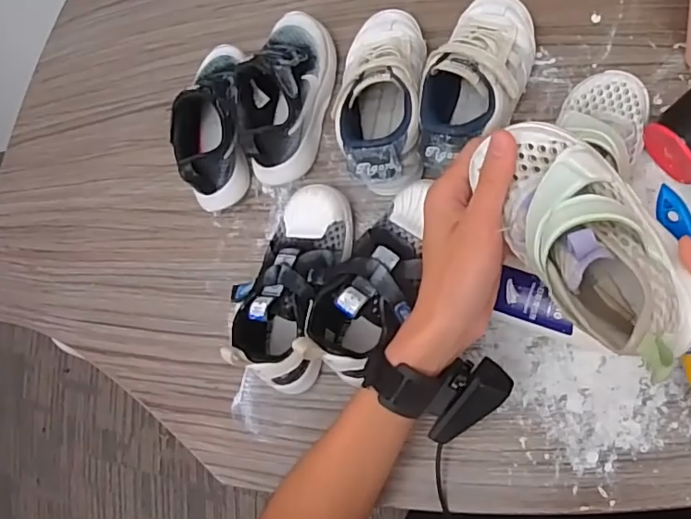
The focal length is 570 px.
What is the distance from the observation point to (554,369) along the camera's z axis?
1.353 feet

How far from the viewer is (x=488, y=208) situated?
1.072 ft

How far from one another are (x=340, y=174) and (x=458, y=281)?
22.4 cm

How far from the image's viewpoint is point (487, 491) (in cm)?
40.9

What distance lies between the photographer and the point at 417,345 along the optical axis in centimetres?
35.3

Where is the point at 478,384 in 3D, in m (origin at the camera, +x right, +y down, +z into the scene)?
(0.085, 0.083, 0.365)

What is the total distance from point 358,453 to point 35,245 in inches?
21.39

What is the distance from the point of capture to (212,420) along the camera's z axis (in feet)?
1.69

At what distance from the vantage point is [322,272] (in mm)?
455

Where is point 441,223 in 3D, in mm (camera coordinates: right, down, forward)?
(60, -23, 352)

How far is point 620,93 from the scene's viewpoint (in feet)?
1.34

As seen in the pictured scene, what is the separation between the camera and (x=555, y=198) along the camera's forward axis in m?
0.30

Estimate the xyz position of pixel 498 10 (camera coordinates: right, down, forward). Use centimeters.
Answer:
(12.8, -22.5, 46.7)

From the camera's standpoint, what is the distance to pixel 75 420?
5.190 feet
